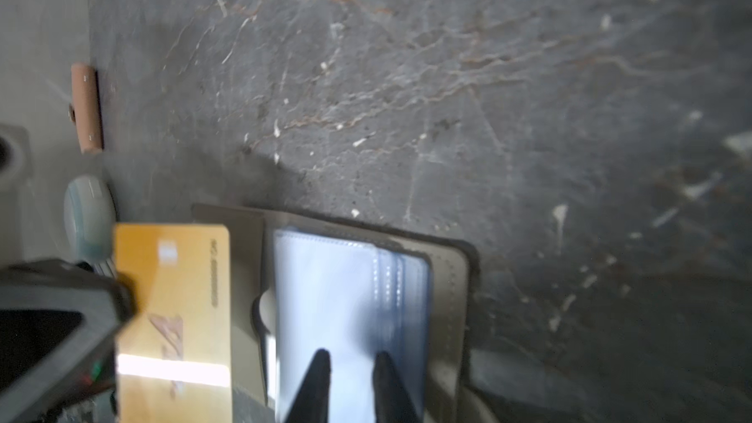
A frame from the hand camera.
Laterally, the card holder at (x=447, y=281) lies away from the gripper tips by 0.029 meters to the right.
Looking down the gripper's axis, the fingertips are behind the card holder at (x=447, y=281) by 0.008 meters.
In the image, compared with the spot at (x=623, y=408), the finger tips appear higher.
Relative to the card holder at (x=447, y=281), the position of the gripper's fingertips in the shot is lower.
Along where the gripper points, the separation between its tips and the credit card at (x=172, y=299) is 0.027 meters.
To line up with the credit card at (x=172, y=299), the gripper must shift left.
